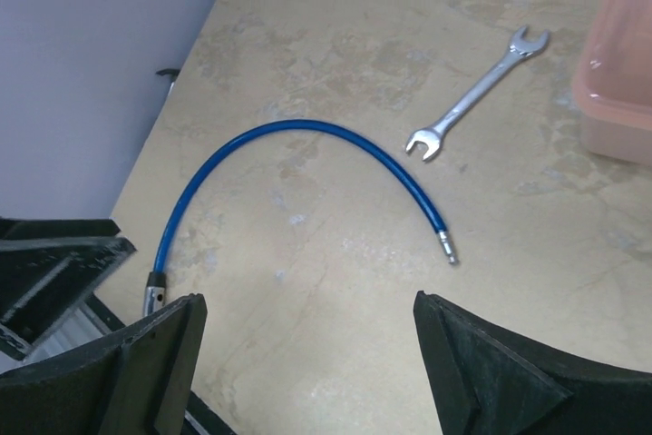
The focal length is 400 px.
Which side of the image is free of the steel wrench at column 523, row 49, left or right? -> left
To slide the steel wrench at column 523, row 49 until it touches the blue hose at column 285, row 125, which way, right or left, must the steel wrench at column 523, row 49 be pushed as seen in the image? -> left
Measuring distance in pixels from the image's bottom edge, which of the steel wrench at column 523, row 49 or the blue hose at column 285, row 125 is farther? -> the steel wrench
